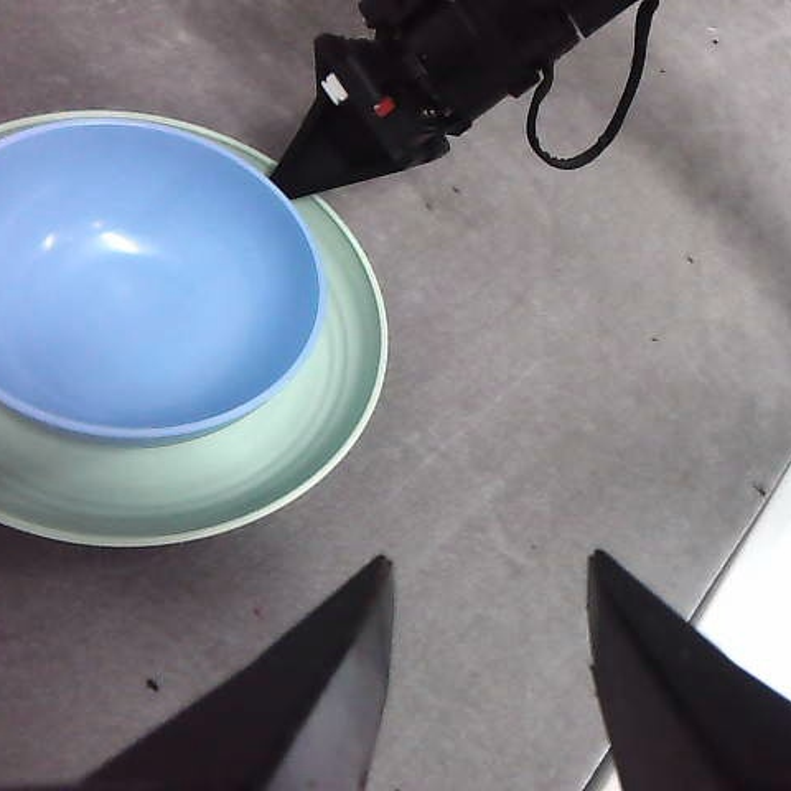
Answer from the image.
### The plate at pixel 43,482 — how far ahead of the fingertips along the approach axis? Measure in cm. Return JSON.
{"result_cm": 14}

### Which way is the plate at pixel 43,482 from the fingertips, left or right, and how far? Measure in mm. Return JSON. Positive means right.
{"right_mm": -163}

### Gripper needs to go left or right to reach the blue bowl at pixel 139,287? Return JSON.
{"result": "left"}

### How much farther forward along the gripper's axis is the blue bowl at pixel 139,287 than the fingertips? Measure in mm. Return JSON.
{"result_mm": 213}

